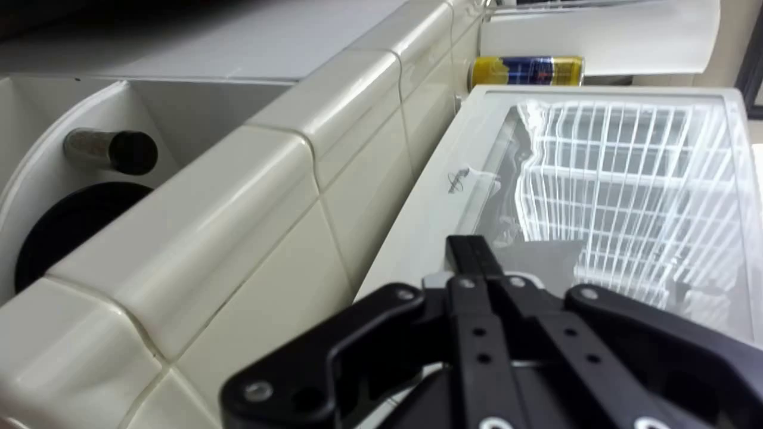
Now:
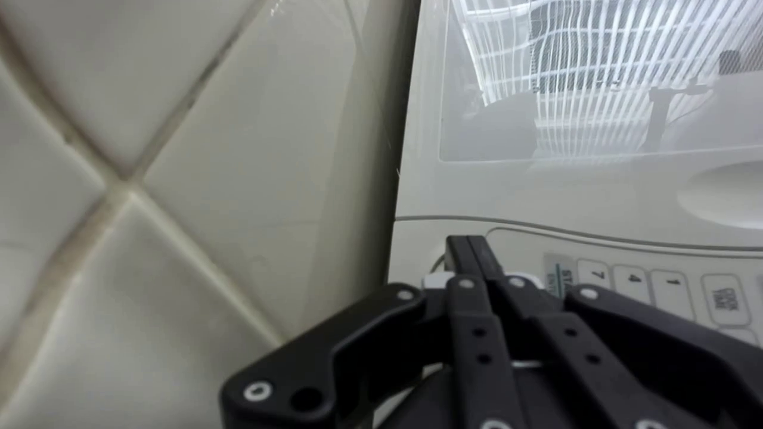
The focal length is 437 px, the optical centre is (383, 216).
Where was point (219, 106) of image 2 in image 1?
[219, 325]
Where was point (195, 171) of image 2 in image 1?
[198, 357]
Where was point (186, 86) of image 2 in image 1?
[204, 323]
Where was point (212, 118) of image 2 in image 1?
[213, 331]
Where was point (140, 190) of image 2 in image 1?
[172, 370]
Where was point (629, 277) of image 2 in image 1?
out of view
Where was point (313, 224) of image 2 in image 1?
hidden
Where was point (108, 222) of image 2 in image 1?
[156, 384]
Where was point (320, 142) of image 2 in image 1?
[282, 320]
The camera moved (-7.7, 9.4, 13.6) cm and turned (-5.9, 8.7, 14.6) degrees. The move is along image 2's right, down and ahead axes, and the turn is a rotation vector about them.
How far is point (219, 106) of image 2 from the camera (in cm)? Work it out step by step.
Match in image 1: (219, 325)
Lens distortion: small
Without the rotation = (219, 325) rotated by (5.9, -8.7, -14.6) degrees = (174, 332)
Disparity in y = 332 - 106 = 226 px
Pixels from centre = 332 - 216 = 116 px
Depth = (focal length * move down - pixels from centre * move ahead) / disparity = (437 * 9.4 - 116 * 13.6) / 226 = (4107.8 - 1577.6) / 226 = 2530.2 / 226 = 11.2 cm
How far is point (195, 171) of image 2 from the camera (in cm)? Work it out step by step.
Match in image 1: (198, 357)
Lens distortion: small
Without the rotation = (198, 357) rotated by (5.9, -8.7, -14.6) degrees = (161, 369)
Disparity in y = 369 - 171 = 198 px
Pixels from centre = 369 - 216 = 153 px
Depth = (focal length * move down - pixels from centre * move ahead) / disparity = (437 * 9.4 - 153 * 13.6) / 198 = (4107.8 - 2080.8) / 198 = 2027 / 198 = 10.2 cm
